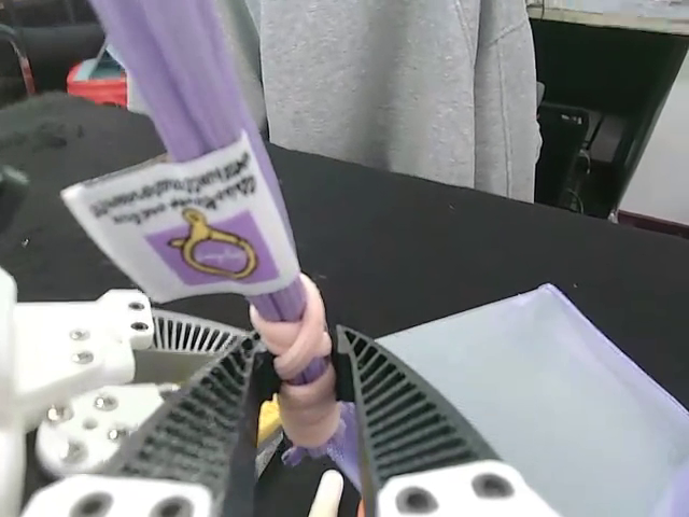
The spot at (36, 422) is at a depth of 12.4 centimeters.
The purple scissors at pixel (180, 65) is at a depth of 7.4 centimeters.
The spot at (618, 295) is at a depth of 33.2 centimeters.
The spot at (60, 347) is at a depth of 13.9 centimeters.
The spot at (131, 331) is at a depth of 16.3 centimeters.
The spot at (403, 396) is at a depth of 9.9 centimeters.
